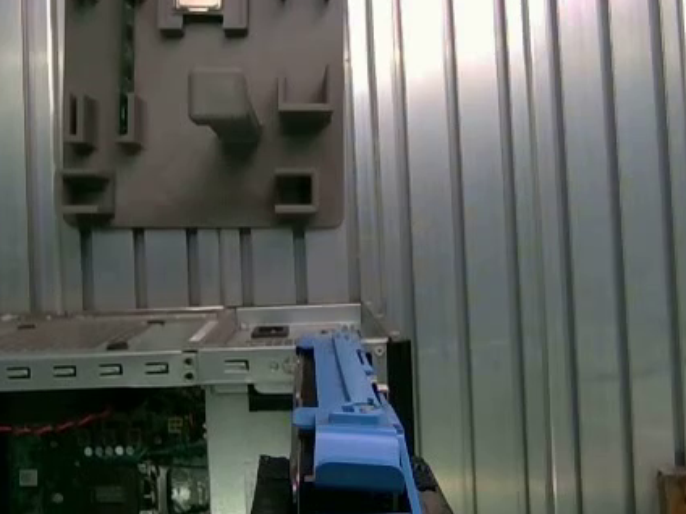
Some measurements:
- I want to know how far the blue bracket at (350,440) is from the camera. [centimetres] Answer in JSON.
- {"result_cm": 12.8}
- Based on this photo, what's the distance between the spot at (626,409) and the blue bracket at (350,440) in centimetres? Answer in JSON.
- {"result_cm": 42.8}
- I want to know how far the spot at (152,472) is from the spot at (271,388). [centimetres] Answer in JSON.
- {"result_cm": 20.0}
- How far into the scene is the spot at (588,202), counting from the camera in centimetres? Answer in JSON.
- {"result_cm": 48.6}
